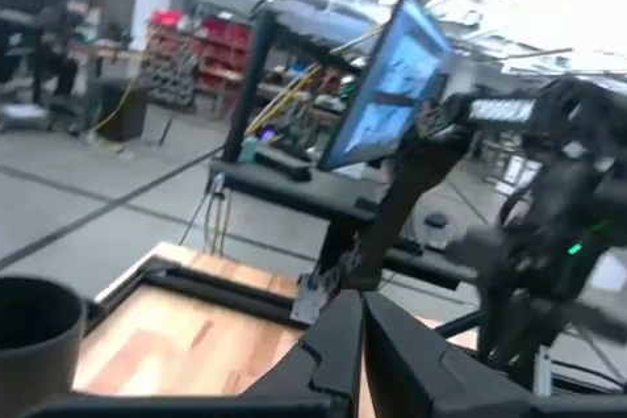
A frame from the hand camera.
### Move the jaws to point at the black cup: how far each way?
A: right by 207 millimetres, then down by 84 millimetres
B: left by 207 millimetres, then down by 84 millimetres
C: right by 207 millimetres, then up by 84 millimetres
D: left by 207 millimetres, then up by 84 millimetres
B

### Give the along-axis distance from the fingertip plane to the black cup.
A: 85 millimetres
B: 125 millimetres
B

